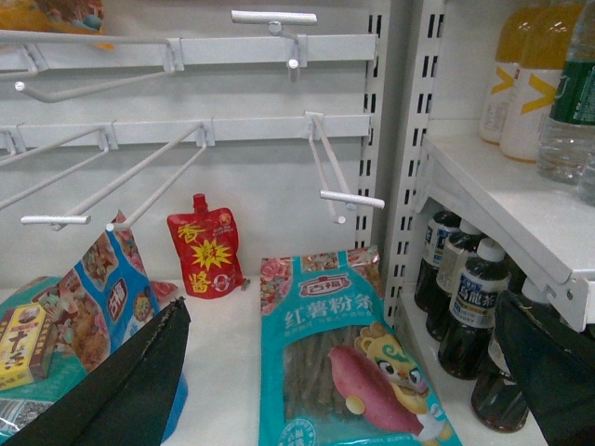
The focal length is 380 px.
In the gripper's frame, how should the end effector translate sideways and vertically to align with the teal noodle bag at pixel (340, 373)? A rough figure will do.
3 centimeters to the right, 28 centimeters down
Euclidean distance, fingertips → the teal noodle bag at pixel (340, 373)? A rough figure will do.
34 centimeters
